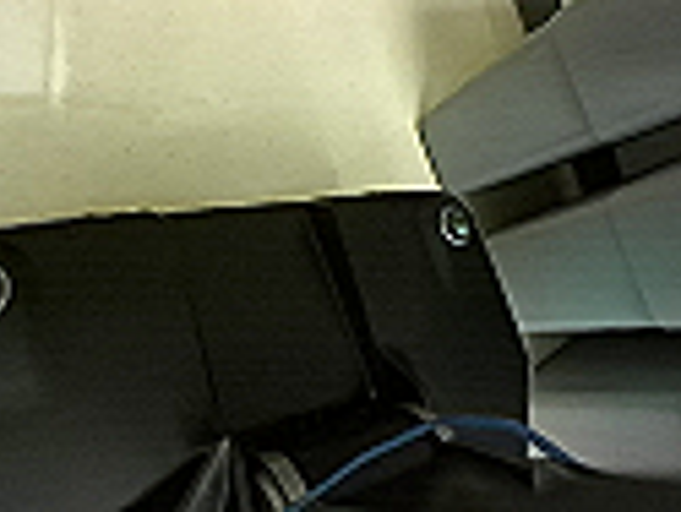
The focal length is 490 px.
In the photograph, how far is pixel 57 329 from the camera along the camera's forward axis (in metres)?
0.41

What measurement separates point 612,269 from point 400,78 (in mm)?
593

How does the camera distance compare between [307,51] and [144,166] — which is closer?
[144,166]

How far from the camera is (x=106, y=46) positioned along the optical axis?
0.80 m

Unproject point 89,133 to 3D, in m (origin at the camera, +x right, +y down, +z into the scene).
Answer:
(-0.394, -0.193, 0.749)

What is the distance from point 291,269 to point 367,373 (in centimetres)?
14.6

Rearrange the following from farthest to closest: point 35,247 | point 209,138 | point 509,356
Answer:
point 209,138
point 509,356
point 35,247

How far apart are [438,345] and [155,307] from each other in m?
0.33

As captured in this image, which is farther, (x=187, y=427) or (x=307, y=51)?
(x=307, y=51)

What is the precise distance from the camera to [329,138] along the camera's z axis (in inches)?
39.00

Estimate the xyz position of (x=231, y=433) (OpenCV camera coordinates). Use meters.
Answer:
(-0.104, 0.168, 0.463)

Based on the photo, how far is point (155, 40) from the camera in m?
0.84

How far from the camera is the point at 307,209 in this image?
0.62 meters

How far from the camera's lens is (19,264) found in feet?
1.33

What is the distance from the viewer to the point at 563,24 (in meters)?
0.88

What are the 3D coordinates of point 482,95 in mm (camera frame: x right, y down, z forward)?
(278, -318, 1006)

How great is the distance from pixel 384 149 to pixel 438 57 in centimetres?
33.4

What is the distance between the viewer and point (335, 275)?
592 mm

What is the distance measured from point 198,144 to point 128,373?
0.52m

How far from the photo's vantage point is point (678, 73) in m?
0.78

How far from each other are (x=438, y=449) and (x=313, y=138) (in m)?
0.68

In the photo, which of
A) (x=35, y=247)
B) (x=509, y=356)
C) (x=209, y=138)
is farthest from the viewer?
(x=209, y=138)

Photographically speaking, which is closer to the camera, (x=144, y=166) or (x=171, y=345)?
(x=171, y=345)
